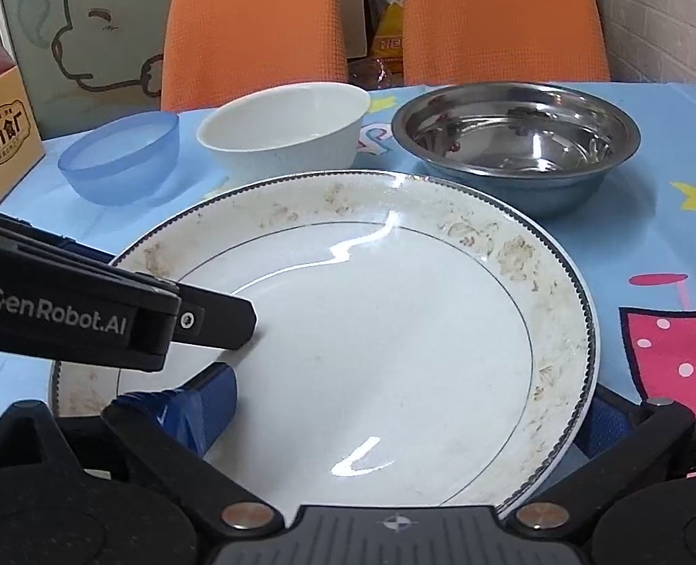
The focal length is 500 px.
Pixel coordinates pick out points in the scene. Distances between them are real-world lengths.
- line length pixel x=516, y=217 to pixel x=627, y=199: 15cm
- pixel x=312, y=458 z distance from camera: 14cm
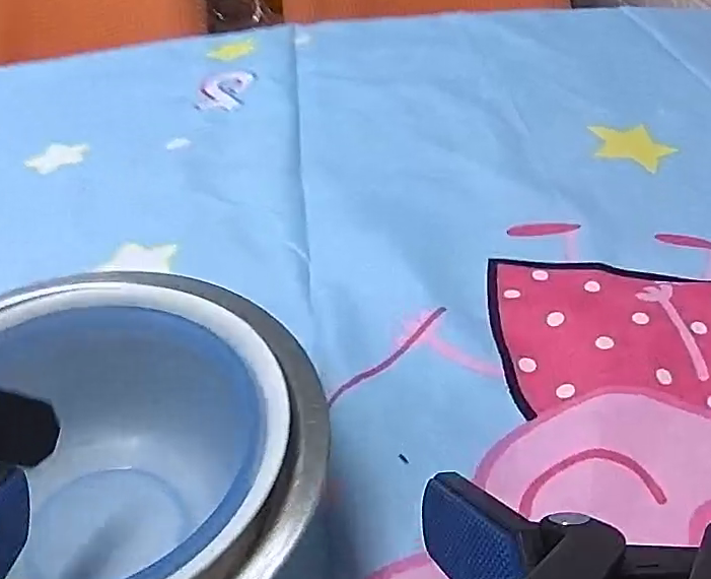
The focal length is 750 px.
- line length pixel x=385, y=321 to pixel x=241, y=183: 13cm
- pixel x=385, y=321 z distance from camera: 28cm
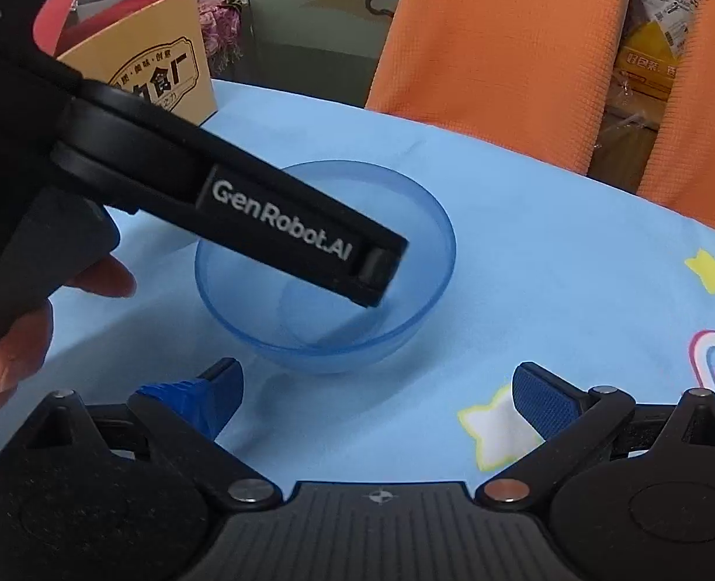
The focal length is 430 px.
- line length pixel x=389, y=41 to pixel x=660, y=279: 62cm
- pixel x=70, y=304 z distance from camera: 21cm
